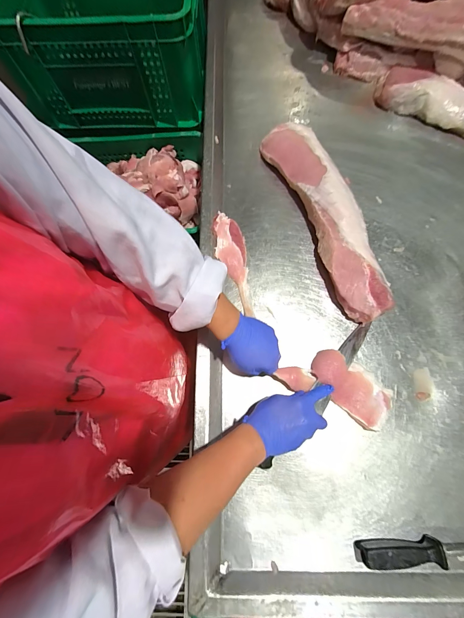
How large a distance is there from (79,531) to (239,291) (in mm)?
438

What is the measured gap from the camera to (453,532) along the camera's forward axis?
0.443 meters

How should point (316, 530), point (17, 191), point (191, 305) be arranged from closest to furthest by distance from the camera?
point (17, 191) < point (191, 305) < point (316, 530)

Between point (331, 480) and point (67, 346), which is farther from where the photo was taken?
point (331, 480)

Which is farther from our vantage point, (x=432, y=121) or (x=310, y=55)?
(x=310, y=55)

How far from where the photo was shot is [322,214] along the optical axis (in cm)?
58.7

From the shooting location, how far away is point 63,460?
0.211m

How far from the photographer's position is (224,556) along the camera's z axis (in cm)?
44.5

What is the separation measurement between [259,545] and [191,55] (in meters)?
1.042

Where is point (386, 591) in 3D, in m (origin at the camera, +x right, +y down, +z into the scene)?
(0.233, 0.427, 0.412)

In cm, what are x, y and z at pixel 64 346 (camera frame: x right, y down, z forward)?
(-13.2, 3.0, 21.7)

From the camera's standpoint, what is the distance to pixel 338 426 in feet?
1.669

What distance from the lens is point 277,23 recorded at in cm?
89.8

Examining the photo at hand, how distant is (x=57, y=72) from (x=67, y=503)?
94.3 cm

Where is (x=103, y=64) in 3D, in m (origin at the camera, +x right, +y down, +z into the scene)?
(-0.314, -0.599, 0.670)

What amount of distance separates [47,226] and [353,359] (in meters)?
0.530

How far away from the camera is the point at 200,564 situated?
0.425 meters

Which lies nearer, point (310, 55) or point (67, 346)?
point (67, 346)

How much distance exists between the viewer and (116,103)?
75.5 centimetres

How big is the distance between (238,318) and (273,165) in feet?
1.470

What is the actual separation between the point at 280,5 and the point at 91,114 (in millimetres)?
708

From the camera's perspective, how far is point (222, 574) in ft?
1.417

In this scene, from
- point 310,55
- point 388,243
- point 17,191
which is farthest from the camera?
point 310,55
